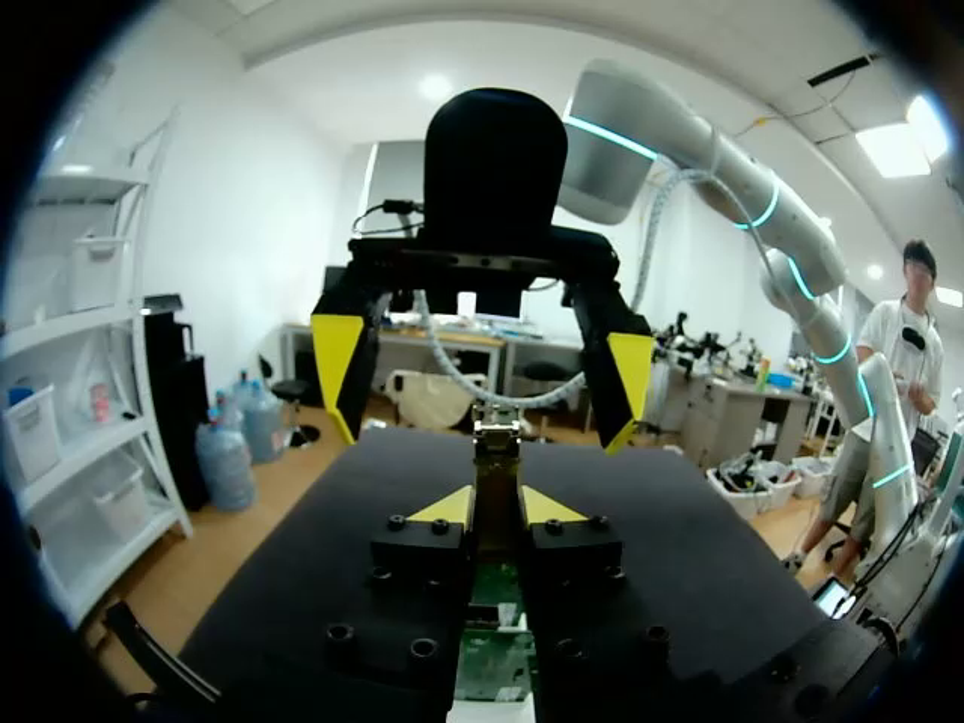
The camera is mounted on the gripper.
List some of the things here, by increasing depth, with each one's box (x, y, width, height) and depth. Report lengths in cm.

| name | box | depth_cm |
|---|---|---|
| gray desk | [682, 378, 130, 90] | 151.0 |
| black office chair | [259, 355, 62, 94] | 167.6 |
| gray desk | [280, 324, 226, 69] | 219.9 |
| black office chair | [521, 360, 54, 83] | 238.6 |

